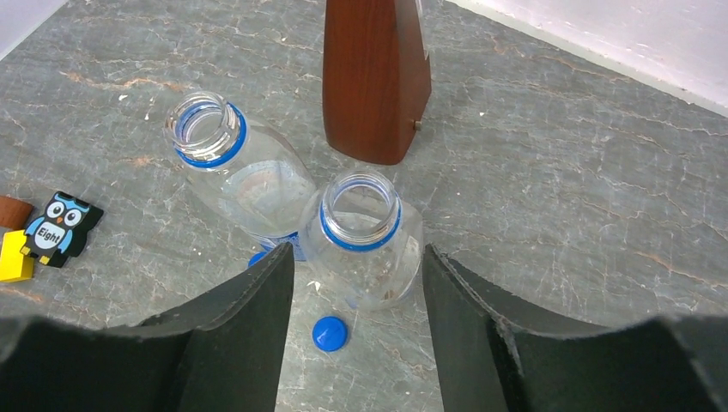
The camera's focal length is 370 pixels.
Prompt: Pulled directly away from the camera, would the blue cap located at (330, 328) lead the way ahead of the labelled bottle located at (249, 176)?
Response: Yes

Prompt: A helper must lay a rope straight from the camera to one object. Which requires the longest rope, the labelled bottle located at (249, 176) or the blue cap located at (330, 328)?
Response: The blue cap

